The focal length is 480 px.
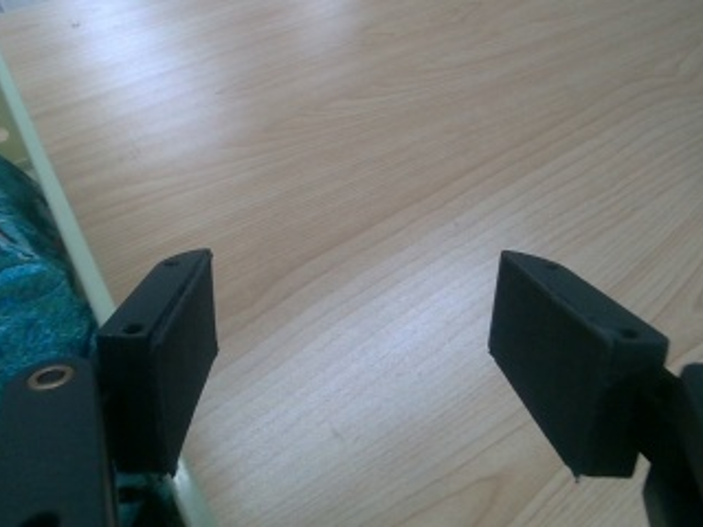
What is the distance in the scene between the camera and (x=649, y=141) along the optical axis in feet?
1.055

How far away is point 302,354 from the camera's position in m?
0.216

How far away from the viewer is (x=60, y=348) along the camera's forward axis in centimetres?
12.8

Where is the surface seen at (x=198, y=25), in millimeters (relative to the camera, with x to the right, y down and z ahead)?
(-127, -199, 384)

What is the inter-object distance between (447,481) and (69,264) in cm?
16.0

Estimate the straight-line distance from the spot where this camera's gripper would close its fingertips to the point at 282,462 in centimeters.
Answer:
10.8

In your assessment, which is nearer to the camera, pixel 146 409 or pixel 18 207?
pixel 146 409

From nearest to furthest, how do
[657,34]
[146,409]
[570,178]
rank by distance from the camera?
[146,409] → [570,178] → [657,34]

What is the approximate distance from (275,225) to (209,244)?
3.7cm

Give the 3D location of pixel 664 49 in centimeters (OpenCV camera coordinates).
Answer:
(24.4, -16.8, 39.2)

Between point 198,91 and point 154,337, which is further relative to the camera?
point 198,91

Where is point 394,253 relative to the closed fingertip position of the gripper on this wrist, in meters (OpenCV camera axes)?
(0.021, -0.012, 0.141)

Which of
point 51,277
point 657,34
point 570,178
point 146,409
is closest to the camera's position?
point 146,409

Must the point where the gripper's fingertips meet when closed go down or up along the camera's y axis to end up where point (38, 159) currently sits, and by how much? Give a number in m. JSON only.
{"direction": "up", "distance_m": 0.045}

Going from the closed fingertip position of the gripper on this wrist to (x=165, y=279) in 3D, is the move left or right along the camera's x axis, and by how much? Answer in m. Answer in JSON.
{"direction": "left", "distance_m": 0.035}

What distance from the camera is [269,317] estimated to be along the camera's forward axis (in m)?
0.226

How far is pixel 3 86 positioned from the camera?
18.8 cm

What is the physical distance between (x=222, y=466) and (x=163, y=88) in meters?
0.265

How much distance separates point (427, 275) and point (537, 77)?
0.205 meters

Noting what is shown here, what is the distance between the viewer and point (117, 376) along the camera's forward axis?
0.068 meters

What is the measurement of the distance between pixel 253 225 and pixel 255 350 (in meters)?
0.076

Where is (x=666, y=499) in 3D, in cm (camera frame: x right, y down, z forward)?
(4.1, 3.1, 6.6)

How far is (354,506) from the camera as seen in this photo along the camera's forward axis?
18.0 cm

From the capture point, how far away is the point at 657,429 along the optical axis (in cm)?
6.9

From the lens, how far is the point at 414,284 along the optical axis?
24.3 cm

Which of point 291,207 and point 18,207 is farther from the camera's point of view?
point 291,207

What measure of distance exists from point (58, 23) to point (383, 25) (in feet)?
0.898
